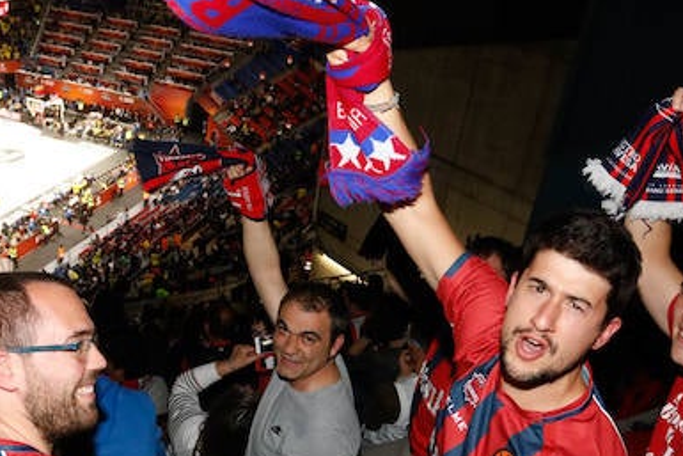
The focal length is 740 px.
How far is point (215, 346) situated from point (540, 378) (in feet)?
18.8

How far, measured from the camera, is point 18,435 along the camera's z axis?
6.56 ft

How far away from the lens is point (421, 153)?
293 cm

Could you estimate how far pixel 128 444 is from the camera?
325cm

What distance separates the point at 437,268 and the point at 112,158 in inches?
1023

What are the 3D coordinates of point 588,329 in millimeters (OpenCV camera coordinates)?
(752, 326, 2433)

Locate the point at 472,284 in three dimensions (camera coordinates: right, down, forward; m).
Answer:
(0.51, 0.24, 3.10)

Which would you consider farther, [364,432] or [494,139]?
[494,139]

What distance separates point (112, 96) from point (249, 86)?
238 inches

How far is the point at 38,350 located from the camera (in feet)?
6.86

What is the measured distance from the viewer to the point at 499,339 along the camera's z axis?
2.83 m

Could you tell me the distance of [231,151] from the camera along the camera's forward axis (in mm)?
4115

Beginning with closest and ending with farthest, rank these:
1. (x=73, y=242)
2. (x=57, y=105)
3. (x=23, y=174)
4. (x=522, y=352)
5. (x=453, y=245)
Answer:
(x=522, y=352) → (x=453, y=245) → (x=73, y=242) → (x=23, y=174) → (x=57, y=105)

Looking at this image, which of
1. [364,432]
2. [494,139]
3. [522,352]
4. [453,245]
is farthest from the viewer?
[494,139]

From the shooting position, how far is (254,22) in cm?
228

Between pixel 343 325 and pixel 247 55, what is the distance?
3071 centimetres

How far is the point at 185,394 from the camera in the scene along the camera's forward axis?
15.3 feet

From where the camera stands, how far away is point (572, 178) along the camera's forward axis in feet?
36.8

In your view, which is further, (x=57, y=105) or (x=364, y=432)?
(x=57, y=105)

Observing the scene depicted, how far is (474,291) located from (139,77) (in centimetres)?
3199

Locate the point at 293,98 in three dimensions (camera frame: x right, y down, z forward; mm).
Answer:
(-2140, -5219, 30956)

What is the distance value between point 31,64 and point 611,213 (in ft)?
114

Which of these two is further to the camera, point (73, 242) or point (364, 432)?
point (73, 242)
